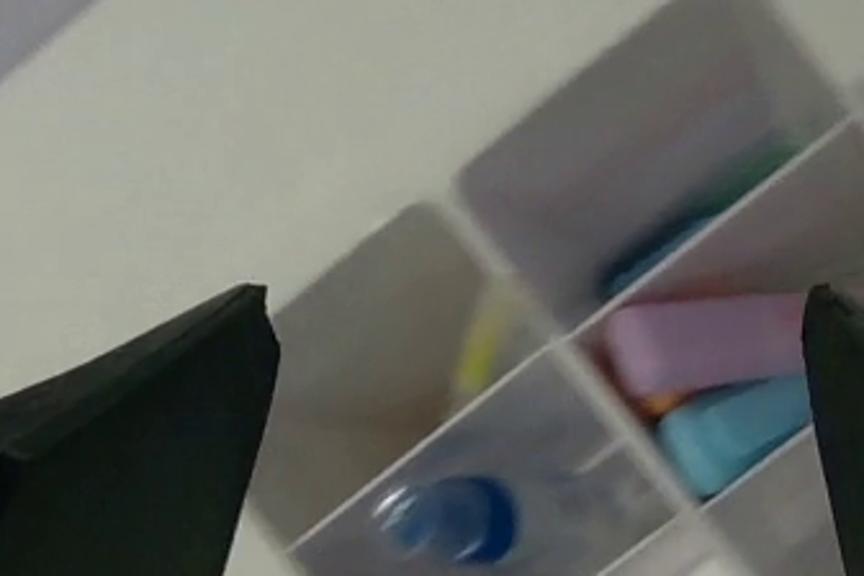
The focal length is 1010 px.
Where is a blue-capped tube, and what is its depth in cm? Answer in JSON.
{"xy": [451, 518], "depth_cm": 24.5}
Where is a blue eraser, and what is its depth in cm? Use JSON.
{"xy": [749, 433], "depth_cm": 25.6}
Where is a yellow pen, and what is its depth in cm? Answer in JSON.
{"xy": [487, 338], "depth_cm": 26.5}
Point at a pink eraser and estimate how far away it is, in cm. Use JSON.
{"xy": [721, 343], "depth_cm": 25.3}
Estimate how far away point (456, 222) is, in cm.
25.9
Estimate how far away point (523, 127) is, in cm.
25.8
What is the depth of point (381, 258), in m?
0.272
